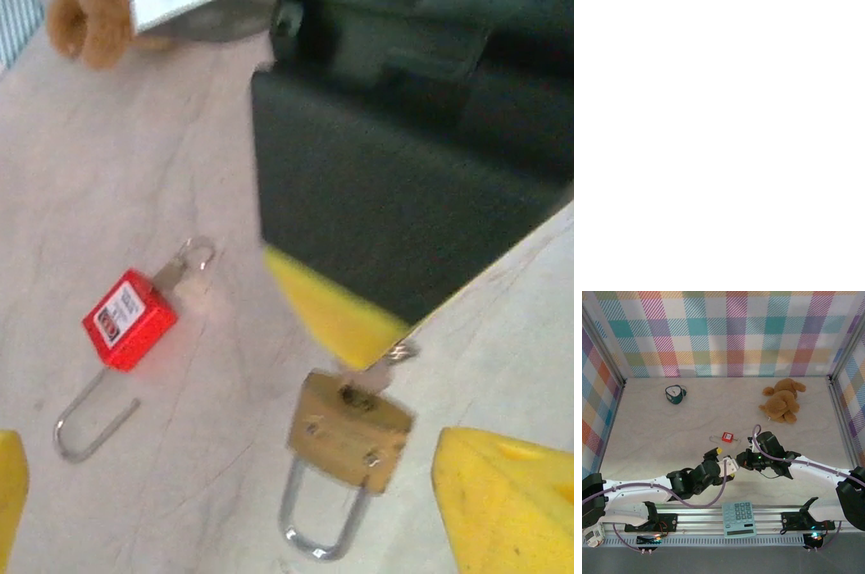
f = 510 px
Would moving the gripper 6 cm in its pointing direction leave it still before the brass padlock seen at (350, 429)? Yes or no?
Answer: No
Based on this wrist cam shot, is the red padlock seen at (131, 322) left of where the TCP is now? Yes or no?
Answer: Yes
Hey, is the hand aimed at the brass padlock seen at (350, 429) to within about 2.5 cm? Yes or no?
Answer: No
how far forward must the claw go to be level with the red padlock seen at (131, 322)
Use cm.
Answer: 16.7 cm forward.
